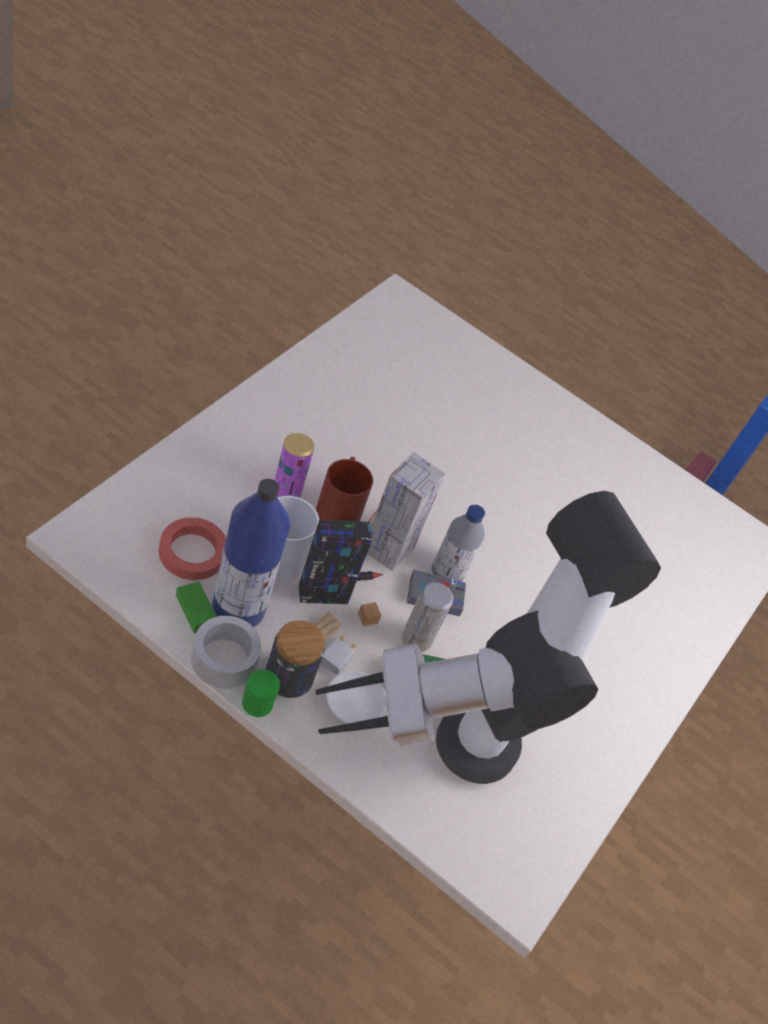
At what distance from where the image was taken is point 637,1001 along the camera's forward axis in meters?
2.46

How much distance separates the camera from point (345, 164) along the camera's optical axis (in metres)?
4.08

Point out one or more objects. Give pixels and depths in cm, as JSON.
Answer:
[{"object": "can", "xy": [294, 464], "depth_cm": 198.1}]

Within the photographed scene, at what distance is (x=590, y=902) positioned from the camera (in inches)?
101.38

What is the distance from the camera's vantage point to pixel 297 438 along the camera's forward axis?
1983 millimetres

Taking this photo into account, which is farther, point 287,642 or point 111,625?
point 111,625

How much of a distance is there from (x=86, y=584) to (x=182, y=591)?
152mm

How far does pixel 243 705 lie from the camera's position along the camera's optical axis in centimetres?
179.0

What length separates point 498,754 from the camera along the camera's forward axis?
71.00 inches

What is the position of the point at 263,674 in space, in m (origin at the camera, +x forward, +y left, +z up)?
(1.769, 0.182, -0.245)

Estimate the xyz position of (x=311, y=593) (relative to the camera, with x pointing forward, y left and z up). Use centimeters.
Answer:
(192.0, 11.9, -13.3)

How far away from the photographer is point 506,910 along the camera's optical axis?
1691 mm

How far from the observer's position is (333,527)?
1.82 meters

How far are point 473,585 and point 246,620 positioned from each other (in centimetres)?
42.1

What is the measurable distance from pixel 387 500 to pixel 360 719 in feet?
1.18

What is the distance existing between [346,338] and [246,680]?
2.731 ft

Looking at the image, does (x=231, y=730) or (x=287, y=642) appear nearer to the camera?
(x=287, y=642)
